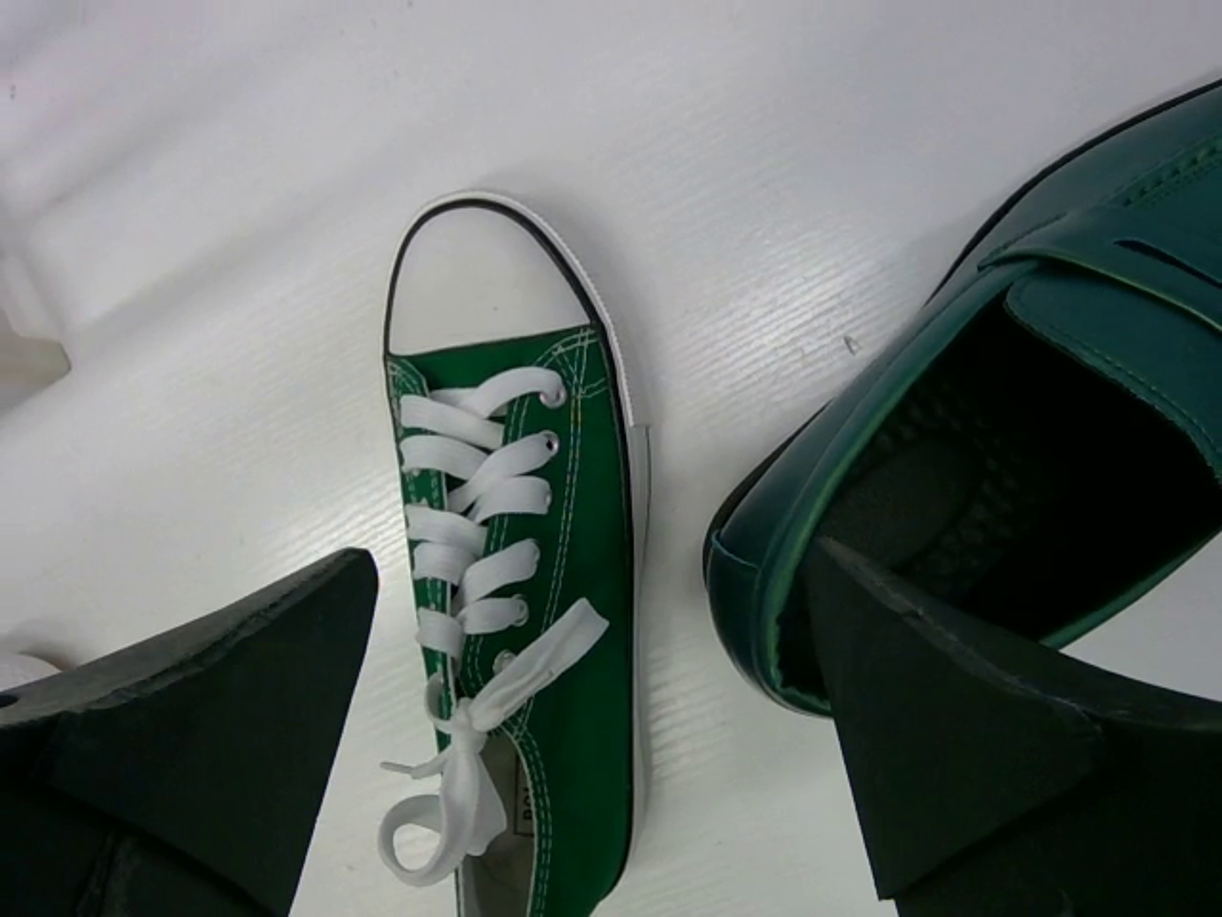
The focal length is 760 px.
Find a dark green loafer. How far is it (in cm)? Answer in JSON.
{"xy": [1020, 459], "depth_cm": 23.2}
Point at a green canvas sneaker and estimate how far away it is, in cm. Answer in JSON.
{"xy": [520, 430], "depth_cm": 23.9}
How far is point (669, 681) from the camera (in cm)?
28.6
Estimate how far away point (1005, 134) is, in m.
0.260
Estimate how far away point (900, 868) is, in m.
0.102
